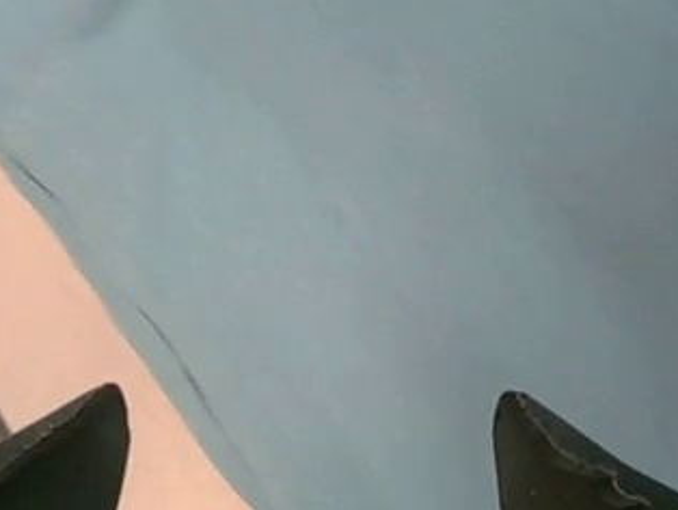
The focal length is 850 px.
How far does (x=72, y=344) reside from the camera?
397 mm

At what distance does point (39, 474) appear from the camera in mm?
104

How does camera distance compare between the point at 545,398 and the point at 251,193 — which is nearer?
the point at 545,398

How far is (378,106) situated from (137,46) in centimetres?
12.7

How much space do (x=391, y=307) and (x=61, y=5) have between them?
218 millimetres

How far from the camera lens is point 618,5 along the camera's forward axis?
0.239 m

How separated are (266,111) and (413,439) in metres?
0.131

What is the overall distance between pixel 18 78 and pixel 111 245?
102 millimetres

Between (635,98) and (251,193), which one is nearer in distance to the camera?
(635,98)

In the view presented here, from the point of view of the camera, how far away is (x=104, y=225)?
0.378 metres

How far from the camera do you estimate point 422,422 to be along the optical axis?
0.282 m

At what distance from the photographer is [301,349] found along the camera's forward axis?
12.32 inches

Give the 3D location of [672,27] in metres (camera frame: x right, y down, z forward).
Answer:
(0.090, -0.061, 0.230)

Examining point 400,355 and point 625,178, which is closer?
point 625,178

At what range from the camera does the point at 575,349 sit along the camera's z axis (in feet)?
0.818

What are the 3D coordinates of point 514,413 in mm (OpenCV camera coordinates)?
(28, 25, 132)

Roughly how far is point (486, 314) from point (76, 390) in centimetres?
22.1

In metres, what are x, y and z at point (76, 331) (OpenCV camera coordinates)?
(-0.123, 0.036, 0.396)

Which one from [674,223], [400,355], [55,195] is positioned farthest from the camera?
[55,195]

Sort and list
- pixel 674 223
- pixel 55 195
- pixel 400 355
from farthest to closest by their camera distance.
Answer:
pixel 55 195 → pixel 400 355 → pixel 674 223

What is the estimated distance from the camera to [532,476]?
11.7 cm

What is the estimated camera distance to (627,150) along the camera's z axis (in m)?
0.238
